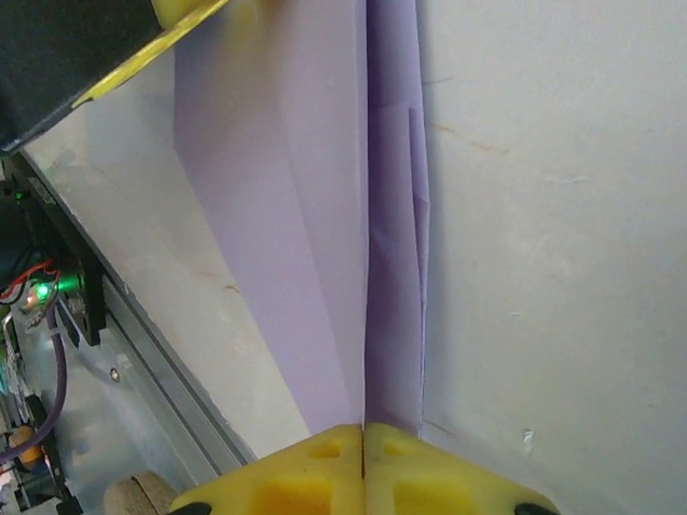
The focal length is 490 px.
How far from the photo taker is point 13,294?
13.78 inches

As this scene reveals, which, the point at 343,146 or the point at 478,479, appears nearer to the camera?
the point at 478,479

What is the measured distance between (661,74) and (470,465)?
60 mm

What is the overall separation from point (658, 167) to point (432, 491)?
2.18 inches

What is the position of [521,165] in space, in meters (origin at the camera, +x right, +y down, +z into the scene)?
(0.029, -0.015, 0.079)

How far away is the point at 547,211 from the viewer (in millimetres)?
78

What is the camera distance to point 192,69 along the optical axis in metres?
0.155

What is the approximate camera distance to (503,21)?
76 millimetres

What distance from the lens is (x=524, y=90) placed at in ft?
0.251

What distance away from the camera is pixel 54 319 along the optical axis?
43.0 centimetres

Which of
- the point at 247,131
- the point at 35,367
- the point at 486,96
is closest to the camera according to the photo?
the point at 486,96

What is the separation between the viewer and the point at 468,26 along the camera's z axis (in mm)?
81

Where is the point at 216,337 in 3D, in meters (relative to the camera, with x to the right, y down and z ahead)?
(-0.049, 0.031, 0.190)

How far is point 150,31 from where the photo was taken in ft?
0.285

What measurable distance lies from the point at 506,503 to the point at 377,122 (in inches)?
2.80

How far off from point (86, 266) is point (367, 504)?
282mm

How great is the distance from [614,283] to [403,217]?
41 millimetres

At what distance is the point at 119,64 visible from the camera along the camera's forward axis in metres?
0.089

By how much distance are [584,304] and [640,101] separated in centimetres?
3.1

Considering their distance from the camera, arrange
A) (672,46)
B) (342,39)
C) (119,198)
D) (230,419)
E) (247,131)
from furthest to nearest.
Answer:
(119,198)
(230,419)
(247,131)
(342,39)
(672,46)

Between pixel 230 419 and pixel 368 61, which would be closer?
pixel 368 61

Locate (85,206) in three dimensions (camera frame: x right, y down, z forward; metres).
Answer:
(-0.149, -0.029, 0.287)
